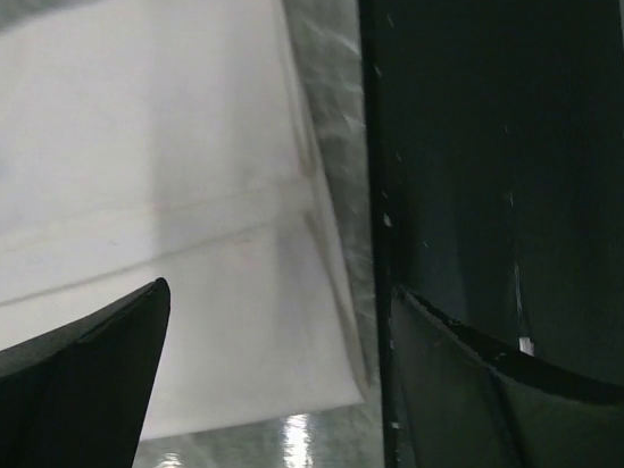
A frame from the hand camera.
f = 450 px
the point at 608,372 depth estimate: 20.8 cm
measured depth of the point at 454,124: 22.6 cm
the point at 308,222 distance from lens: 23.8 cm
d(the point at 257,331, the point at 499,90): 17.4 cm
